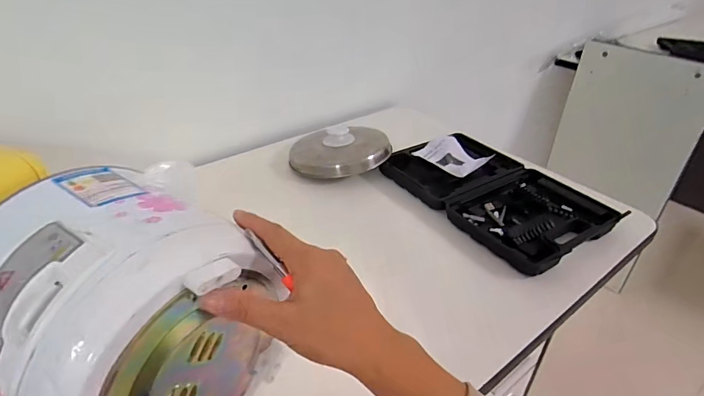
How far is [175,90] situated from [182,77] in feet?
0.087

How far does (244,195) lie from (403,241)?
293mm

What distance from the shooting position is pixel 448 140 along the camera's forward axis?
796 mm

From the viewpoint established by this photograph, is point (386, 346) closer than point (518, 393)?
Yes

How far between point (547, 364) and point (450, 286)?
3.866 feet

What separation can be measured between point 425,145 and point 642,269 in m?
1.296

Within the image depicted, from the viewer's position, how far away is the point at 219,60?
2.469 feet

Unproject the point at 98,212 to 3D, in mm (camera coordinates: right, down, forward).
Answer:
(-180, 10, 303)

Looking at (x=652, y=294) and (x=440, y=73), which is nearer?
(x=652, y=294)

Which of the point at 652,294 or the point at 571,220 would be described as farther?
the point at 652,294

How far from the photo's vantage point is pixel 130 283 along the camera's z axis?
0.850ft

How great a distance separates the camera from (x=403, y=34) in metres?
2.093

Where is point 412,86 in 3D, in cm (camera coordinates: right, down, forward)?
(29.3, -54.4, 207.6)

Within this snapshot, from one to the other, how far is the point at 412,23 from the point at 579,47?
83.6 centimetres

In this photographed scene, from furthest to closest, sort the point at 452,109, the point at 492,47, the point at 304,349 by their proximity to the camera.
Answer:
1. the point at 452,109
2. the point at 492,47
3. the point at 304,349

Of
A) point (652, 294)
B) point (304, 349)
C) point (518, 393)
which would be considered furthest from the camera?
point (652, 294)

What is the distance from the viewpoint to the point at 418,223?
2.169ft

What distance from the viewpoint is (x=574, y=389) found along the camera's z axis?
148.4 centimetres

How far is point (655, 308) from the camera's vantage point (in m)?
1.569

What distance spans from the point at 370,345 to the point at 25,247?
0.238 meters

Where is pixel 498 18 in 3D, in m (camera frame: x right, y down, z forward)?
(0.604, -0.744, 1.760)

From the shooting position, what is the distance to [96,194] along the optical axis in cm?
32.7

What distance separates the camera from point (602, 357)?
4.758 feet
